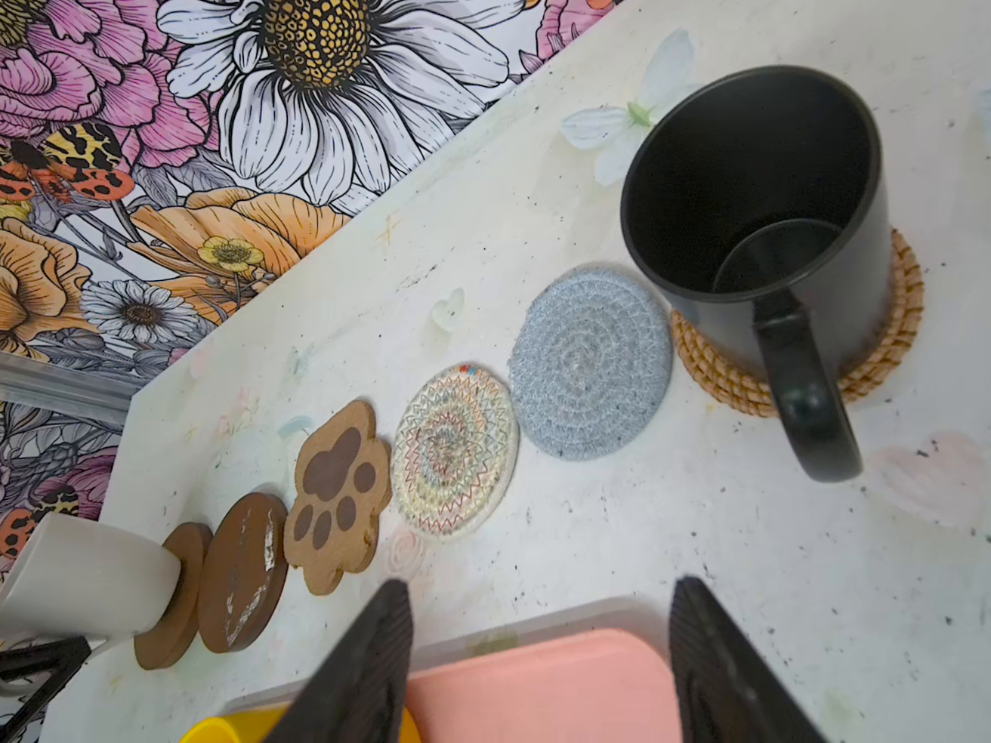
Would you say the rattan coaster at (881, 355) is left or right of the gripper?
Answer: Right, I think.
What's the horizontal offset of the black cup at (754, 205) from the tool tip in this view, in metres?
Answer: Roughly 0.10 metres to the right for the black cup at (754, 205).
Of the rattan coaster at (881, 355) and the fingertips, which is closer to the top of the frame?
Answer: The rattan coaster at (881, 355) is closer to the top edge than the fingertips.
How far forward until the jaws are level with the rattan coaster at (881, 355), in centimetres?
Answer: 12 centimetres in the pointing direction.
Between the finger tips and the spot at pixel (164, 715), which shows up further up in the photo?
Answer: The finger tips are further up in the photo.
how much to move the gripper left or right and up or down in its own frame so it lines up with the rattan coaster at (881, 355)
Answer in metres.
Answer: Aligning the claw with the rattan coaster at (881, 355) in the gripper's own frame takes 0.14 metres to the right and 0.02 metres down.
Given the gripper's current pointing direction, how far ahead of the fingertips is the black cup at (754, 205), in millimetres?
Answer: Around 165 millimetres forward.
